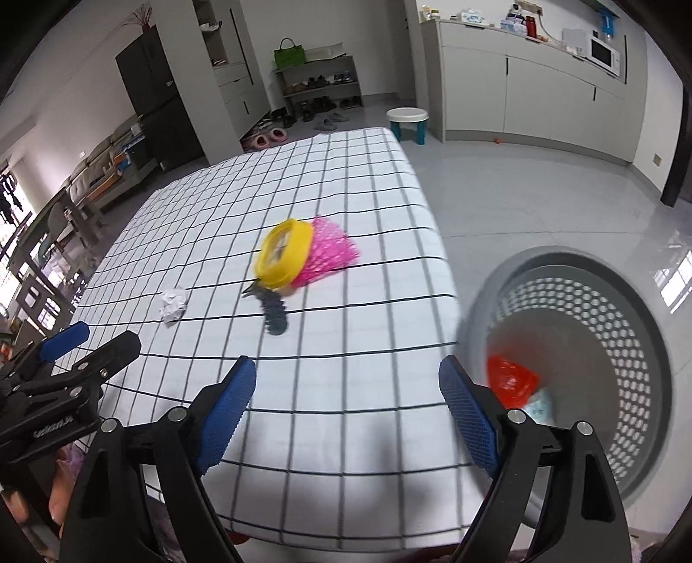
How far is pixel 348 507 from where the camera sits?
0.13 m

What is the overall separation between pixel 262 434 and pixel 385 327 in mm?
131

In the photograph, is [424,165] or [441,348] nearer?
[441,348]

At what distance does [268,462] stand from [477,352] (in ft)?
0.55

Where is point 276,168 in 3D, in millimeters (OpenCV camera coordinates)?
(-136, -245, 460)

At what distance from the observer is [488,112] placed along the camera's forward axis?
1.18 metres

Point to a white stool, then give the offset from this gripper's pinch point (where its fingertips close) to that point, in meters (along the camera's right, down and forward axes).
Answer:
(408, 118), offset (0.355, -1.072, 1.148)

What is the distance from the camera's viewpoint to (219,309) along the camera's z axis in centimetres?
26.5

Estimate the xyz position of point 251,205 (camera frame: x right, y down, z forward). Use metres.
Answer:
(-0.151, -0.142, 0.384)

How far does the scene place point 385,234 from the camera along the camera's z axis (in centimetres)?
28.6

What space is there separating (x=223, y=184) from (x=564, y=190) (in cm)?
153.9

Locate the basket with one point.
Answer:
[577,346]

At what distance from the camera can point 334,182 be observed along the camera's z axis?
0.38 meters

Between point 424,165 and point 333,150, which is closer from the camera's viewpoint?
point 333,150

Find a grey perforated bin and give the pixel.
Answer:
(606, 347)

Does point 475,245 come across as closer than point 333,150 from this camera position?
No

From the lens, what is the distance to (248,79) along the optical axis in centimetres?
177.6

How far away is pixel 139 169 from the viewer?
6.387 ft

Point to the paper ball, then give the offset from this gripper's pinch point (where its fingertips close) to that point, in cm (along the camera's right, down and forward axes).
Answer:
(174, 304), offset (-19.7, -2.6, 12.7)

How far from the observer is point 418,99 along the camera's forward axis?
5.216ft

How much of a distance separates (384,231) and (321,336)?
0.460ft
